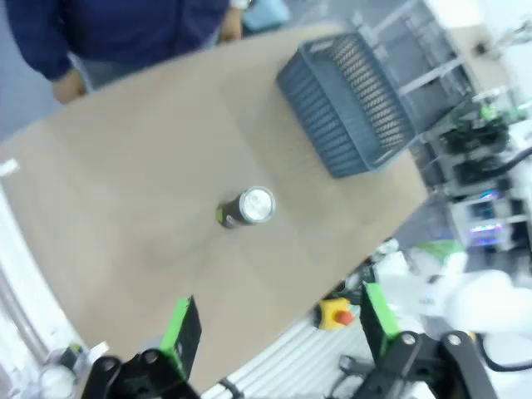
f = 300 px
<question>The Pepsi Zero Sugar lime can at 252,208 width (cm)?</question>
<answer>5 cm</answer>
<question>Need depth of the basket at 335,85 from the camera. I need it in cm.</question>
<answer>72 cm</answer>
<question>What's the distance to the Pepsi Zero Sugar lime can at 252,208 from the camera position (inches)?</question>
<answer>17 in</answer>
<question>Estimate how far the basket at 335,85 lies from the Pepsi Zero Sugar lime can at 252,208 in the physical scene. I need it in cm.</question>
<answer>46 cm</answer>
